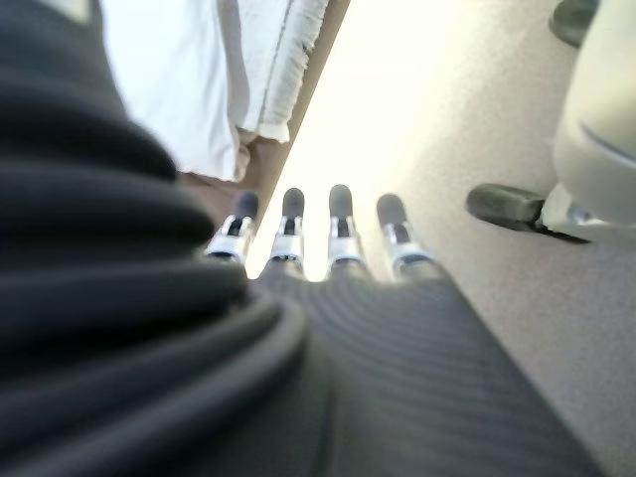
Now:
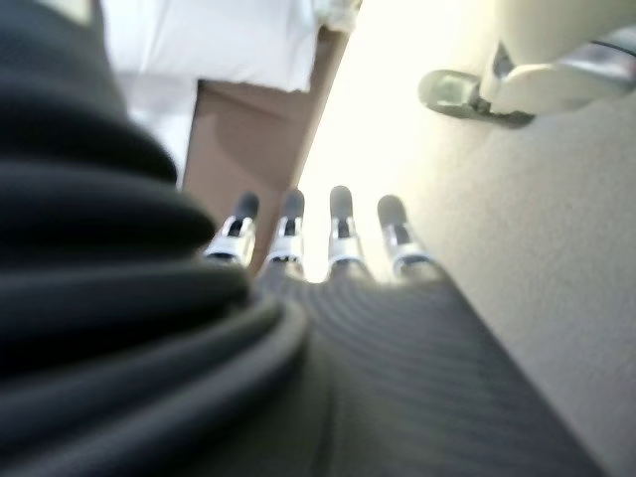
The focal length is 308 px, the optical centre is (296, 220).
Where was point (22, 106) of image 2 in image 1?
on the gripper
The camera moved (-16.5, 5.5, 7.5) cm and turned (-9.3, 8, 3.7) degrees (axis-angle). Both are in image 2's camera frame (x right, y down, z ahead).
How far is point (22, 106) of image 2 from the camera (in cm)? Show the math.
Same point in image 1: it moves with the camera, so can't triangulate
Estimated depth ≈ 5.2 cm
